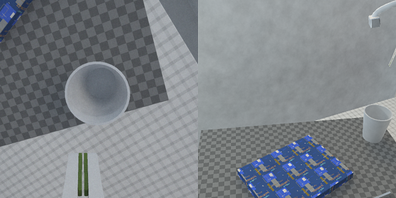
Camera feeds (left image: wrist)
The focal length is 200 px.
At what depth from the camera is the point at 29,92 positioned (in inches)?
13.85

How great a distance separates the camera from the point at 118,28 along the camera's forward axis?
314mm

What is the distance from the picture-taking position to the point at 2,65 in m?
0.343

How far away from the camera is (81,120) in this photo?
0.258 meters

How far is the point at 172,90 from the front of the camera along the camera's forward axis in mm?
333

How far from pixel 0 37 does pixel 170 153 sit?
0.360 metres

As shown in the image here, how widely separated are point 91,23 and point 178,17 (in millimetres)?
850

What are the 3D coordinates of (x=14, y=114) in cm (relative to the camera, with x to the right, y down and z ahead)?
(-16.0, 2.9, 36.5)

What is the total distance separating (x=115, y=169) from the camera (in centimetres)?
37.8

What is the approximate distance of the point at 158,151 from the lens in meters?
0.362

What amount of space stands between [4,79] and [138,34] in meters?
0.247

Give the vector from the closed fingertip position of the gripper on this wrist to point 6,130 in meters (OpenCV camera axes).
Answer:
(-0.173, 0.030, 0.268)

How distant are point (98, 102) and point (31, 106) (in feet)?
0.428

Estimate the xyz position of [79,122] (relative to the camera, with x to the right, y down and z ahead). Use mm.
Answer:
(-36, 44, 359)

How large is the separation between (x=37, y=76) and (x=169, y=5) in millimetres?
903

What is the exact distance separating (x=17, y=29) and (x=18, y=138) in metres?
0.204

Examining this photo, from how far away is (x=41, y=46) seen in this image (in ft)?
1.082

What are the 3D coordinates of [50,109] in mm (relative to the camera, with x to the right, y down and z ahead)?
(-90, 19, 357)

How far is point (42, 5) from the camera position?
0.314 meters
